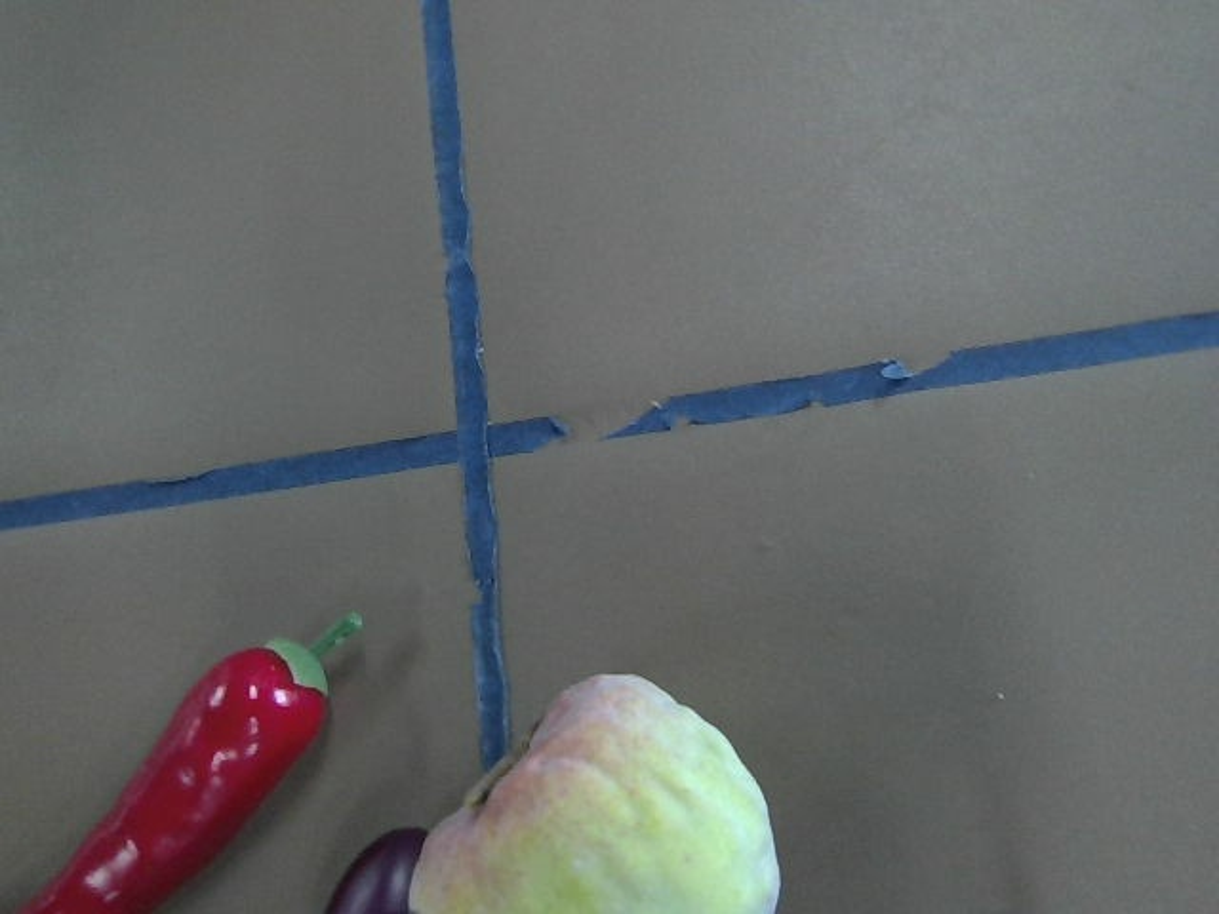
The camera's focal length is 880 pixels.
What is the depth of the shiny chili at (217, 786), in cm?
24.2
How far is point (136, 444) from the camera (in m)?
0.289
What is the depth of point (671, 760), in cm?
18.2
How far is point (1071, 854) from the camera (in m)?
0.217
